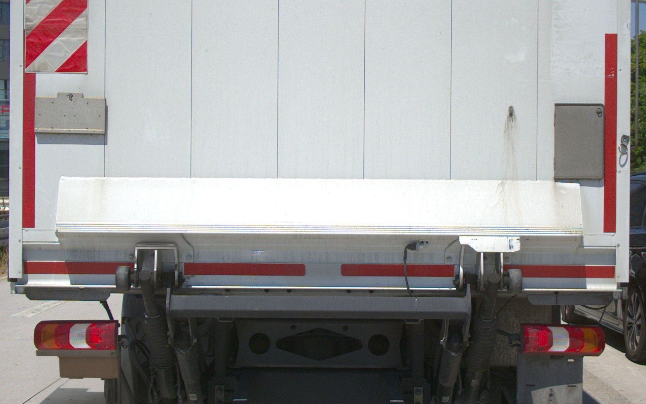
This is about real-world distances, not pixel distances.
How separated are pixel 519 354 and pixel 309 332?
1215 millimetres

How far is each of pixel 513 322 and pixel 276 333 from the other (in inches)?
54.9

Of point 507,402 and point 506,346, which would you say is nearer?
point 507,402

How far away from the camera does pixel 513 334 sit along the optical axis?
5.87 metres

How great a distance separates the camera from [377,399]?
17.2 ft

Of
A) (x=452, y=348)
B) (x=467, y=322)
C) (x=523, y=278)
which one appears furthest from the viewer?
(x=452, y=348)

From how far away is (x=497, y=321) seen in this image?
578cm

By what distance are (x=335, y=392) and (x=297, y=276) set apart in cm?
77

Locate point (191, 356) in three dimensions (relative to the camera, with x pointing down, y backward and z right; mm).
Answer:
(959, -7035, -789)

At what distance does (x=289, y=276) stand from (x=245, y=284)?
18 cm

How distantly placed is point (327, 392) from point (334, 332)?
270mm

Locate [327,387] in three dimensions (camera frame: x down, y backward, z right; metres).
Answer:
(0.83, -5.06, 0.03)

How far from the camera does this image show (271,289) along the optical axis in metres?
4.69

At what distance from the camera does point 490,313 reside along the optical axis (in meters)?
5.75

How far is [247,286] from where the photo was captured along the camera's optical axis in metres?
4.69

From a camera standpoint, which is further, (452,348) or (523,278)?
(452,348)

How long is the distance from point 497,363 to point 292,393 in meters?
1.17

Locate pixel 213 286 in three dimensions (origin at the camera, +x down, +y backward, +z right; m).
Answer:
(0.36, -4.69, -0.44)

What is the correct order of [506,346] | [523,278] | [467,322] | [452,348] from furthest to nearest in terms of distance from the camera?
[452,348] > [467,322] > [506,346] > [523,278]

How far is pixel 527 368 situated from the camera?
5.73m

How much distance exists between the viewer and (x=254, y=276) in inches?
183

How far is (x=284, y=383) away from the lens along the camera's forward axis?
203 inches

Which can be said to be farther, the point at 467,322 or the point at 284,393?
the point at 467,322
